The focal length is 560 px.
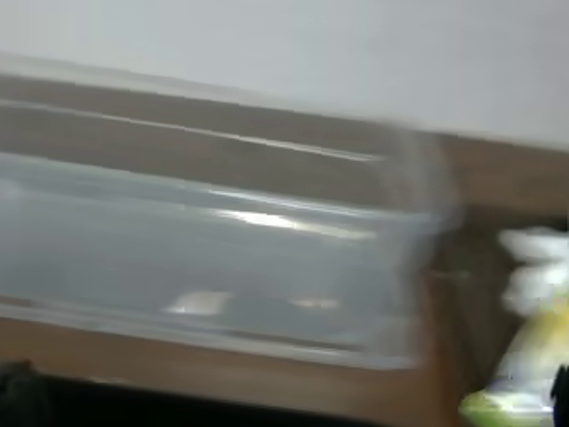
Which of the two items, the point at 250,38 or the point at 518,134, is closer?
the point at 250,38

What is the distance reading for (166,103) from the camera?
0.593m

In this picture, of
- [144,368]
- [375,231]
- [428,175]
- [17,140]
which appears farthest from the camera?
[428,175]

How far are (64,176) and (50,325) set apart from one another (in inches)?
3.72

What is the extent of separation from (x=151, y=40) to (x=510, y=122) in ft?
1.346

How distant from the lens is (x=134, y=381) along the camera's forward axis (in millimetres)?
294

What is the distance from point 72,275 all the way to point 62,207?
49 mm

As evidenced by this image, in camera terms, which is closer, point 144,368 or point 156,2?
point 144,368

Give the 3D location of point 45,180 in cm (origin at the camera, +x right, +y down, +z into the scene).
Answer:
(-15.2, -2.1, 35.5)

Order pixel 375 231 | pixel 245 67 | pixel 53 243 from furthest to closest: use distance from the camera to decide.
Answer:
pixel 245 67, pixel 375 231, pixel 53 243

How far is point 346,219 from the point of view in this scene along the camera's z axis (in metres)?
0.420

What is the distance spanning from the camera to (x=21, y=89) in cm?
56.1

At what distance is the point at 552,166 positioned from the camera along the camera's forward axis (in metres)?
0.600

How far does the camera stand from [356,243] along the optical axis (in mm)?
408

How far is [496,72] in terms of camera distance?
0.597 meters

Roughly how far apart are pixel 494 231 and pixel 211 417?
318 millimetres

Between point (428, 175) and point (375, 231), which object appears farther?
point (428, 175)

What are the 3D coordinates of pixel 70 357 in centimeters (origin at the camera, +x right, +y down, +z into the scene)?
(-11.4, 7.7, 30.1)

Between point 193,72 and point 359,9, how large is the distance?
0.620ft

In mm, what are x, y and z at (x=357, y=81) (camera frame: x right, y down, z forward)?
(81, -146, 604)

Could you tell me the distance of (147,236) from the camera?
14.16 inches

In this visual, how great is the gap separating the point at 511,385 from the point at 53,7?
54.2cm

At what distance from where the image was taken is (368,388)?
31.1cm
